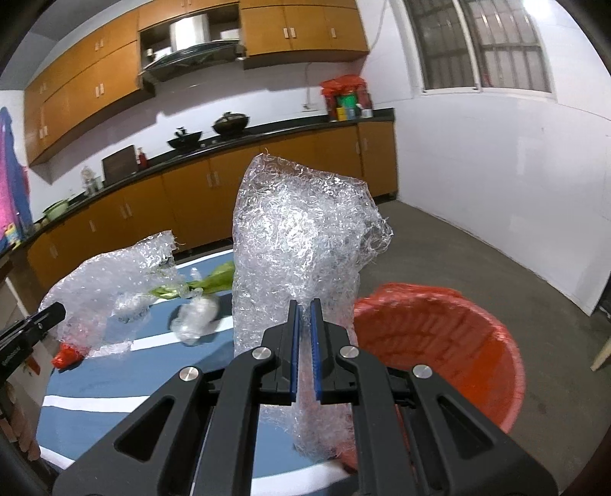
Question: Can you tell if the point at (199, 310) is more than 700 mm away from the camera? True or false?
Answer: false

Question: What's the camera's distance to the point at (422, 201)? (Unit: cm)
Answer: Depth: 174.9 cm.

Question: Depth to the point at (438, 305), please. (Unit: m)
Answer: Roughly 0.315 m from the viewpoint.

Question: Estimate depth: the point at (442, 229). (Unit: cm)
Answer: About 148.0 cm from the camera.

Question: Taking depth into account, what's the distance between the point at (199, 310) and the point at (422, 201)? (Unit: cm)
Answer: roughly 187.8 cm

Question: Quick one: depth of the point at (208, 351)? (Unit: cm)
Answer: The camera is 29.7 cm from the point at (208, 351).

